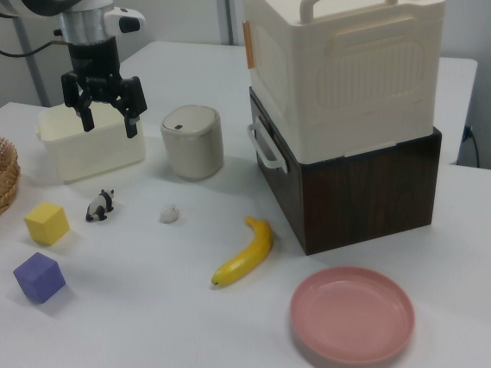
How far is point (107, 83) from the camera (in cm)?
84.0
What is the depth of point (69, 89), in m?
0.883
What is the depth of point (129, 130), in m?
0.868
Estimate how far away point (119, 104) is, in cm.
84.7
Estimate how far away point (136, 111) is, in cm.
83.9
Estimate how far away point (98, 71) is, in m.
0.815
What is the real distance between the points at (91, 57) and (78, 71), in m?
0.035
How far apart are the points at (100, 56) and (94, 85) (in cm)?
6.3
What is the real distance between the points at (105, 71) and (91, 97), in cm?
6.9
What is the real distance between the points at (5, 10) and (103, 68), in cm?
16.3
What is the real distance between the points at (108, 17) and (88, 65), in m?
0.079
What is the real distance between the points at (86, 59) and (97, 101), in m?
0.086
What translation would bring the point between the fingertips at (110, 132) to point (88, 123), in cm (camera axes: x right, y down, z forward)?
-4.1, -1.7, 1.0
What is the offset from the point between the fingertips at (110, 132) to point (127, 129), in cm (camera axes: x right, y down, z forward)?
3.5, -0.4, -3.7
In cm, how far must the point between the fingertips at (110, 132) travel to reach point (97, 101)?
6.3
